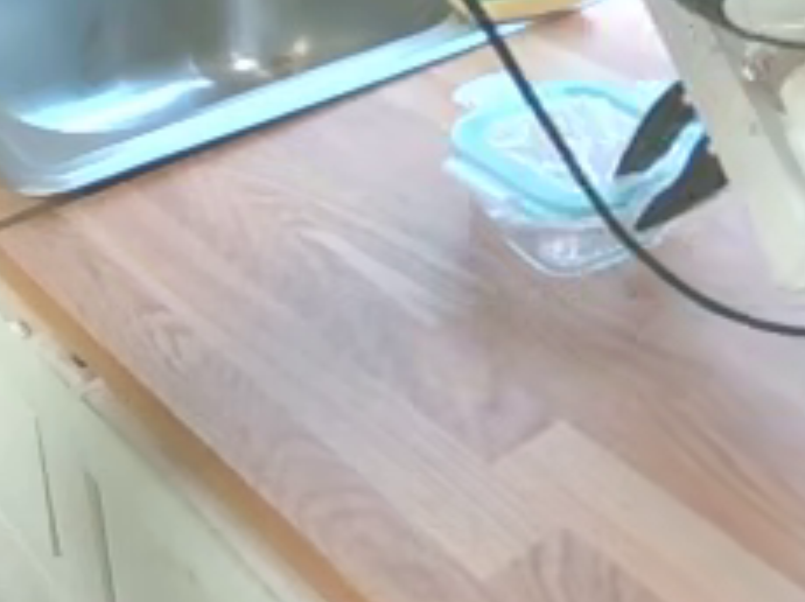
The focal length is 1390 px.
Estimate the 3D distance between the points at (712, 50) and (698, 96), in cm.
2.7
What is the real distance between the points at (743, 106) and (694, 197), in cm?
7.5
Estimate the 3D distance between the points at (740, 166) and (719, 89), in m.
0.038
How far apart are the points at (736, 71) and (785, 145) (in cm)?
4.3
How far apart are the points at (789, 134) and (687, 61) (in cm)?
7.5
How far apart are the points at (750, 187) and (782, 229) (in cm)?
2.7
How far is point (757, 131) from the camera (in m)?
0.650
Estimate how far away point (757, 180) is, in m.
0.655
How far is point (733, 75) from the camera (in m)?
0.659
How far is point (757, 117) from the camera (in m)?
0.648
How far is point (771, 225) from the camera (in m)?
0.651
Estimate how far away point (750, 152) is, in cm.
65.7
